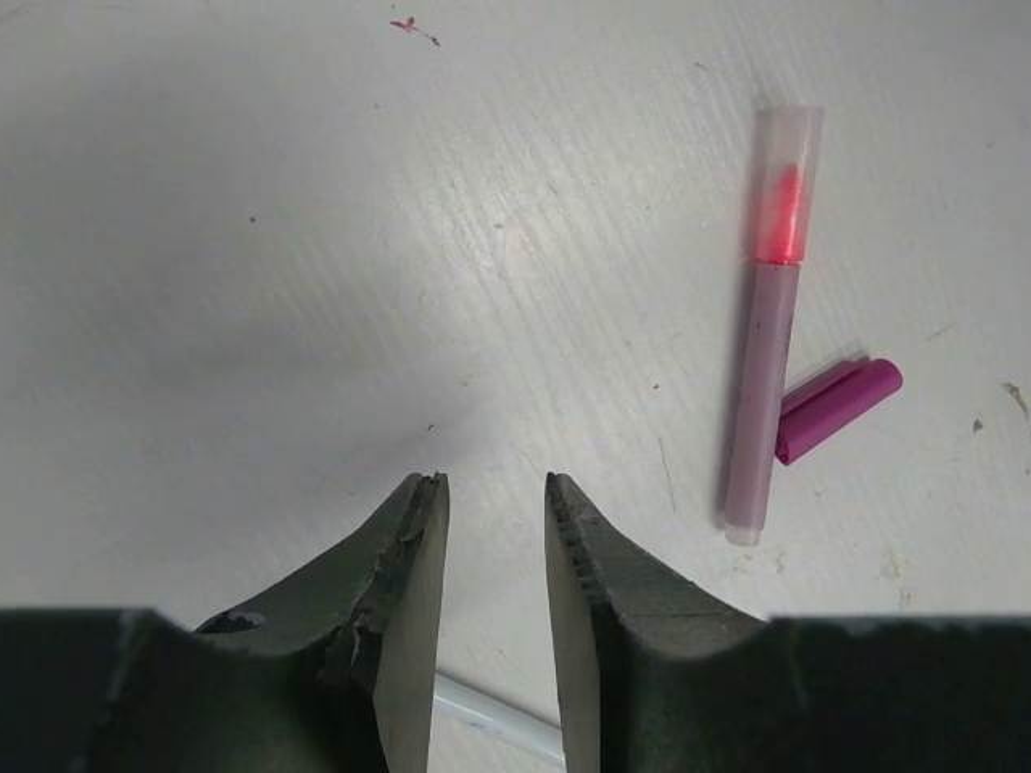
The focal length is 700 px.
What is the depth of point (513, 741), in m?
0.21
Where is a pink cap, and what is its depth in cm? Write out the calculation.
Pixel: (861, 382)
Edge pixels: (776, 437), (889, 362)
Size in pixels = sqrt((889 - 776)^2 + (437 - 362)^2) = 136 px
Physical size: about 4.0 cm
Distance from the camera = focal length * physical size / size in pixels = 700 * 4.0 / 136 = 20.6 cm
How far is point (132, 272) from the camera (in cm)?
15.9
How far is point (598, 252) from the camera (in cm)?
18.1
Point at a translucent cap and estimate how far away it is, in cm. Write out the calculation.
Pixel: (790, 121)
Edge pixels: (785, 264), (793, 106)
Size in pixels = sqrt((793 - 785)^2 + (264 - 106)^2) = 158 px
Physical size: about 4.1 cm
Distance from the camera = focal length * physical size / size in pixels = 700 * 4.1 / 158 = 18.2 cm
